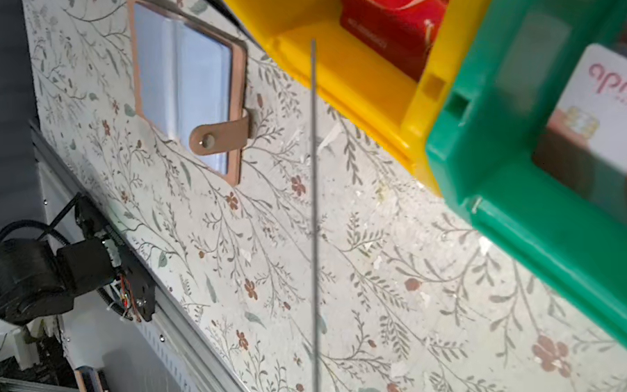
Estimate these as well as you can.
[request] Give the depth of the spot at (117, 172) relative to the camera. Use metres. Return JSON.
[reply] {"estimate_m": 0.565}
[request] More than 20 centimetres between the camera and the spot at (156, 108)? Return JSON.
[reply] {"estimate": true}
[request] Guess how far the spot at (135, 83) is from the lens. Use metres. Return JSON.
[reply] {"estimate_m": 0.450}
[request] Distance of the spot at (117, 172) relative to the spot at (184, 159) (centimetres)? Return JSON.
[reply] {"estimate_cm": 17.3}
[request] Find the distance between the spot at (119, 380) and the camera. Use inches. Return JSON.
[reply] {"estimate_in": 31.8}
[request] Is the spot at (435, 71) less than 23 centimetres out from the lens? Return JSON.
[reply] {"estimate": true}
